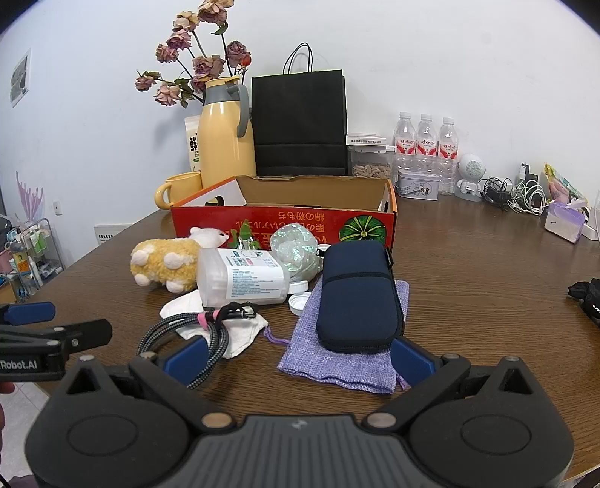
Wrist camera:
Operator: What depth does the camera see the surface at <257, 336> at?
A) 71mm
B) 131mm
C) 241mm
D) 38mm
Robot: C) 241mm
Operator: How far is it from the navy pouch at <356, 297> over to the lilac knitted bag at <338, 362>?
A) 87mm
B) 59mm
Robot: B) 59mm
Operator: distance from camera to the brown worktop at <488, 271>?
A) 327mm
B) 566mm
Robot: A) 327mm
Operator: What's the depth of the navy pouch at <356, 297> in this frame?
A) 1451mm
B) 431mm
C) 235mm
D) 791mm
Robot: C) 235mm
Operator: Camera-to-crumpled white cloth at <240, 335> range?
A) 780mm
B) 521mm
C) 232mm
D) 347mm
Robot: C) 232mm
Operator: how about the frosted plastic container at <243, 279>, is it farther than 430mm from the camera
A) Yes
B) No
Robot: B) No
